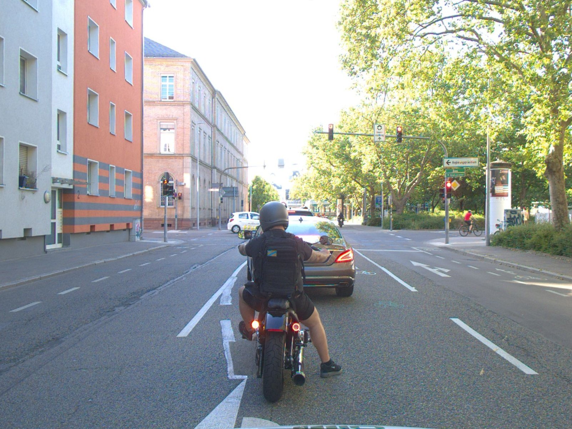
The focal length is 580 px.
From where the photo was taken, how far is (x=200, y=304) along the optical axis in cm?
981

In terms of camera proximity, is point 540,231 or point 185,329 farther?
point 540,231

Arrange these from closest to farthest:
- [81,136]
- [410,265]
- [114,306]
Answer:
[114,306], [410,265], [81,136]

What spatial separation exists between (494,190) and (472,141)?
19.9m

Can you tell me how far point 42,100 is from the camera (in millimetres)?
19290

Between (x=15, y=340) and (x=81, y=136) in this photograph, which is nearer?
(x=15, y=340)

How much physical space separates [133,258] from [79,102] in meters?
6.41

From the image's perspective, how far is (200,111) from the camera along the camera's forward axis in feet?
177

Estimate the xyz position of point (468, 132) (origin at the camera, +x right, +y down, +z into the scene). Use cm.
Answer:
(1809, -774, 5656)

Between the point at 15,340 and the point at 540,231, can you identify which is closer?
the point at 15,340

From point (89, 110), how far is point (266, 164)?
28.4 metres

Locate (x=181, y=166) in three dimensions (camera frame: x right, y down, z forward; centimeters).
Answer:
(-867, -384, 4855)

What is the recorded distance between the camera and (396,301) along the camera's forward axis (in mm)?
10009

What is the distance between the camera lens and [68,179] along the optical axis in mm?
21612

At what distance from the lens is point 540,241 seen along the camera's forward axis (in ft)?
68.6

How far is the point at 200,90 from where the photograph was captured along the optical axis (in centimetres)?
5385

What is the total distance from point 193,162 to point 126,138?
21294 mm

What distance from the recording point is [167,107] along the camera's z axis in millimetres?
48503

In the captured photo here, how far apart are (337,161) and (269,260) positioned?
66.4 meters

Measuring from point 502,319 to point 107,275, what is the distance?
994cm

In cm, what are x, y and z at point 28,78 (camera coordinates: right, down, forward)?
(-832, -420, 1898)

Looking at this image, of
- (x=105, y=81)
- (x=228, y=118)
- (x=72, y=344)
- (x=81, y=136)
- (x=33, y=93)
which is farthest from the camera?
(x=228, y=118)

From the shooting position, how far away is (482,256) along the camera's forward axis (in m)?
21.3
